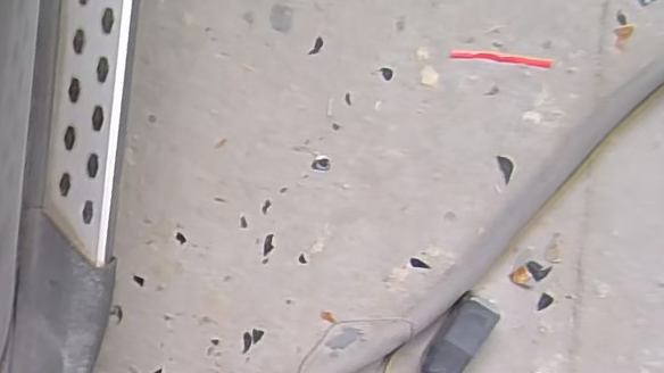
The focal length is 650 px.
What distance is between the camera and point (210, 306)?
0.997 metres

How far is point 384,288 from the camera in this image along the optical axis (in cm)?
99.6

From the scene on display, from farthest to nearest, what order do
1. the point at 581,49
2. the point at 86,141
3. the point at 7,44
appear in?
the point at 581,49 > the point at 86,141 > the point at 7,44

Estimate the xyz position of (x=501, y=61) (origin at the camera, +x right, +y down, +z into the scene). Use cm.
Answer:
(24.9, -18.2, 95.0)

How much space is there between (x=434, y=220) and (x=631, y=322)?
1.150 ft

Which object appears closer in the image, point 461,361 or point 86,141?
point 86,141

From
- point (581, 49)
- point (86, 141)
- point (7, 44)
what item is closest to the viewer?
point (7, 44)

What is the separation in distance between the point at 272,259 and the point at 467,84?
0.394 metres

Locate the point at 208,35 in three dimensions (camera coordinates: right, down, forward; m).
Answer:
(-0.185, -0.226, 0.970)

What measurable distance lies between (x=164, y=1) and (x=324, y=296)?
50.4 cm

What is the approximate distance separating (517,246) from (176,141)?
0.540 m

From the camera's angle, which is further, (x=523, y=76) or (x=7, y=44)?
(x=523, y=76)

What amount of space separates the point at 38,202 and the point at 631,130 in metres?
0.799

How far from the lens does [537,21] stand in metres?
0.956

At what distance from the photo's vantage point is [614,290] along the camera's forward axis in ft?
3.259

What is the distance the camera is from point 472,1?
94.7 cm

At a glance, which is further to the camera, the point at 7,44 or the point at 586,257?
the point at 586,257

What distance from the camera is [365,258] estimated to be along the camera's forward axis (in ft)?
3.280

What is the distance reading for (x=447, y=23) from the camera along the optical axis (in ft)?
3.104

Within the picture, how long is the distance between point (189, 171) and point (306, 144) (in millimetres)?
187

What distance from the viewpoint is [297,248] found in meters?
0.991

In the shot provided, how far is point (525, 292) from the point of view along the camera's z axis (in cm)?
97.3

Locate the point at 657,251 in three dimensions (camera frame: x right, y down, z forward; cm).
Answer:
(49.7, 10.0, 98.8)
